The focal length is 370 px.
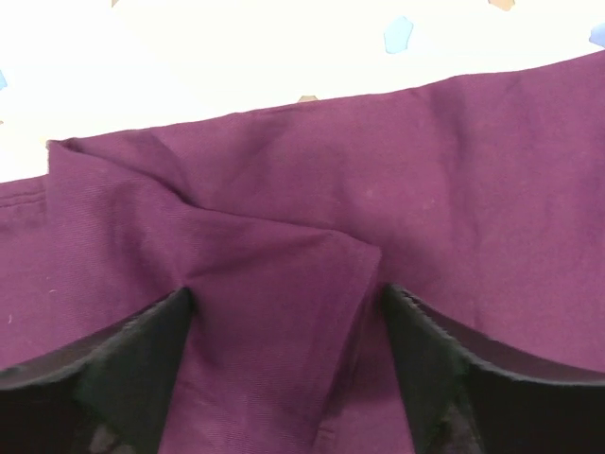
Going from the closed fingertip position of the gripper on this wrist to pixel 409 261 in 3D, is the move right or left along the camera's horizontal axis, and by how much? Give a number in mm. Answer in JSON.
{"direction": "right", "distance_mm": 45}

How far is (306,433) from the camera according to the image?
13.5 centimetres

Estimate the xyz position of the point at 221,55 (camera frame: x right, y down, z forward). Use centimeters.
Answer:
(-3.5, -7.0, 14.6)

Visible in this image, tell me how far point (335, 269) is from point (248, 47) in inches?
3.70

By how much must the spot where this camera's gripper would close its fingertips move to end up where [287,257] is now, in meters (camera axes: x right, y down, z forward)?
(0.001, -0.015, -0.017)

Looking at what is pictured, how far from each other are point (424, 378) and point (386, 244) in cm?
4.8

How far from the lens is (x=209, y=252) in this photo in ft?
0.428

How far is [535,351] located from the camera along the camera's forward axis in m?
0.144

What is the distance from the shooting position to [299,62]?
0.481ft

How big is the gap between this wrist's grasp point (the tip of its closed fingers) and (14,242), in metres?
0.116

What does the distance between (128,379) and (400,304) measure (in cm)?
8.5

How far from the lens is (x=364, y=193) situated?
132mm

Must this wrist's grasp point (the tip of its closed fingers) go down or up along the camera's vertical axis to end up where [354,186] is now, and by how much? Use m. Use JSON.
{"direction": "up", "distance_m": 0.040}

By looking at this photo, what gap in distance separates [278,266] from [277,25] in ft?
0.313

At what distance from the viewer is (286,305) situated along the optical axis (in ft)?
0.432

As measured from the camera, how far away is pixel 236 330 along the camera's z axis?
13.3 centimetres

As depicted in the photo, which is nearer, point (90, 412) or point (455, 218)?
point (90, 412)

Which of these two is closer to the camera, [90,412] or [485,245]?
[90,412]

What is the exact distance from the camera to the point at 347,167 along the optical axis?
13.1 centimetres

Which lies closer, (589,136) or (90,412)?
(90,412)

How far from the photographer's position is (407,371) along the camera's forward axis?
0.387 ft

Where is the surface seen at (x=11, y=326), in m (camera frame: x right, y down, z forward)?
(-0.126, 0.041, 0.155)

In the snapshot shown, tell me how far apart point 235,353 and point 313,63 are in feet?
0.379

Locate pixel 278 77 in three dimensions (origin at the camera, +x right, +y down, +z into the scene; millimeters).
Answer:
(-12, -61, 147)
